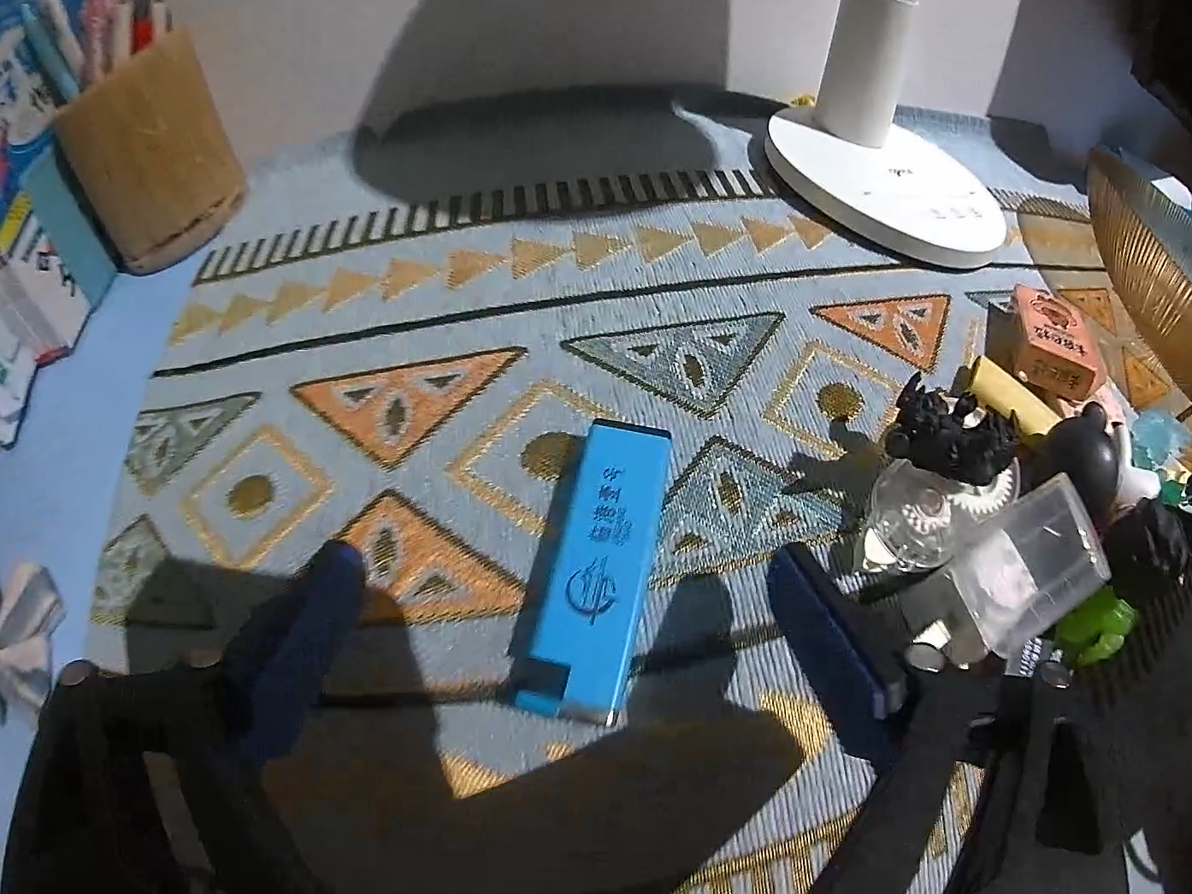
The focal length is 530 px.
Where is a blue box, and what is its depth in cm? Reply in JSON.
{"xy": [575, 671], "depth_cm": 10.7}
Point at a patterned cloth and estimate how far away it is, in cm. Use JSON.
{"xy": [385, 374], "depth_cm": 17.6}
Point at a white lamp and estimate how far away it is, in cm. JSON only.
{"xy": [855, 165], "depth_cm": 23.1}
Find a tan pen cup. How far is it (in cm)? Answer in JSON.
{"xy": [156, 173], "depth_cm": 19.7}
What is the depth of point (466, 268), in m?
0.207
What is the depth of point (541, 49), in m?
0.262
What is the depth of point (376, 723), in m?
0.108
